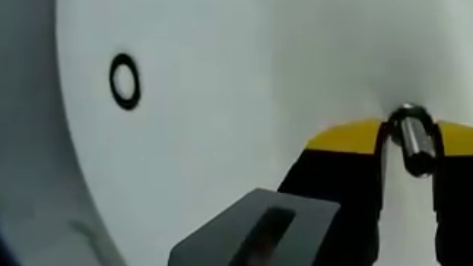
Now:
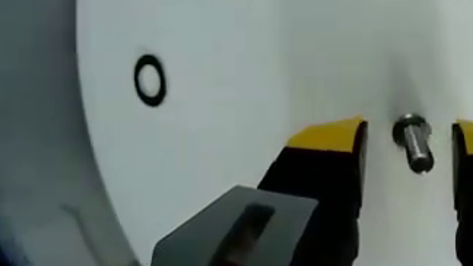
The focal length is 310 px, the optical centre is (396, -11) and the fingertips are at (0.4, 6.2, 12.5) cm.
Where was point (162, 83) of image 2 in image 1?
[137, 84]
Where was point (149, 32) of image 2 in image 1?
[128, 30]
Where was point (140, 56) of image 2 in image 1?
[115, 55]
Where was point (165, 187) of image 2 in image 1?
[150, 197]
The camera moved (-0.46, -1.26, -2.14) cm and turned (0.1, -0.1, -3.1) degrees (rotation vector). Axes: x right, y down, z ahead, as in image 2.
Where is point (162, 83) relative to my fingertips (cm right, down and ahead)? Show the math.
In image 1: (137, 84)
Lens distortion: too large to triangulate
Estimated depth ≈ 15.1 cm
Right of the camera ≈ -15.1 cm
Down from the camera ≈ 6.1 cm
Offset = (right, down, depth) − fingertips = (-15.1, 6.1, 15.1) − (0.4, 6.2, 12.5) = (-15.5, -0.1, 2.6) cm
Is that point where the fingertips would close? no
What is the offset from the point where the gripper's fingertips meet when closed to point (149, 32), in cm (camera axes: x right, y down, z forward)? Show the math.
In image 1: (128, 30)
Lens distortion: too large to triangulate
Estimated depth ≈ 15.8 cm
Right of the camera ≈ -16.6 cm
Down from the camera ≈ 2.9 cm
Offset = (right, down, depth) − fingertips = (-16.6, 2.9, 15.8) − (0.4, 6.2, 12.5) = (-17.0, -3.3, 3.3) cm
Is that point where the fingertips would close? no
